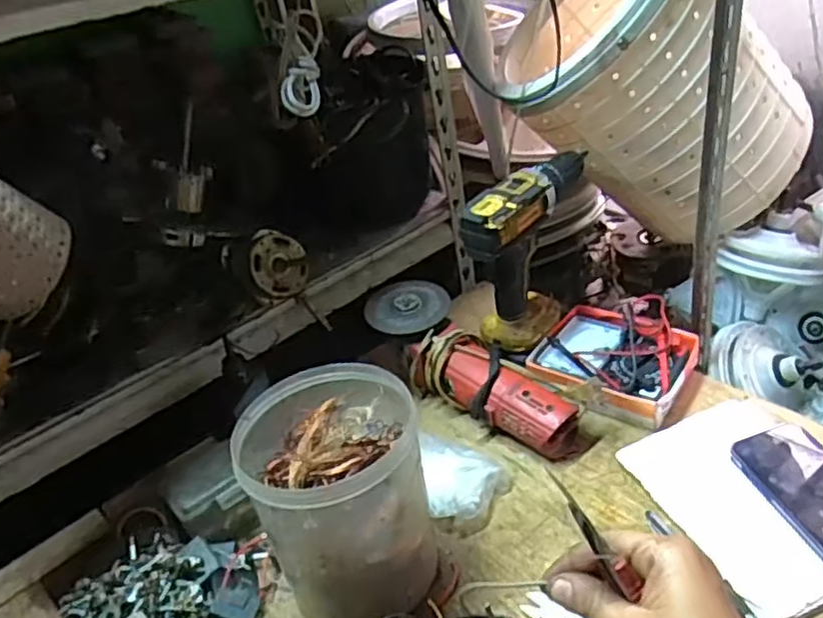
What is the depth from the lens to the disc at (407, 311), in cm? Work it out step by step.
Opposite edges: (364, 318), (451, 298)
Real size across the view ≈ 10.3 cm
Size in pixels = √((451 - 364)² + (318 - 298)²) = 89 px
Focal length ≈ 700 px
Depth = focal length · real size / size in pixels = 700 · 10.3 / 89 = 81.0 cm
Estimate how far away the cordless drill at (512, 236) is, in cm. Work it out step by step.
Opposite edges: (555, 156), (524, 351)
Real size across the view ≈ 22.7 cm
Size in pixels = √((555 - 524)² + (351 - 156)²) = 197 px
Depth = focal length · real size / size in pixels = 700 · 22.7 / 197 = 80.7 cm
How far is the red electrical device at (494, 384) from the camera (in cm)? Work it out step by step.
Opposite edges: (406, 348), (581, 441)
Real size across the view ≈ 21.2 cm
Size in pixels = √((581 - 406)² + (441 - 348)²) = 198 px
Depth = focal length · real size / size in pixels = 700 · 21.2 / 198 = 74.9 cm
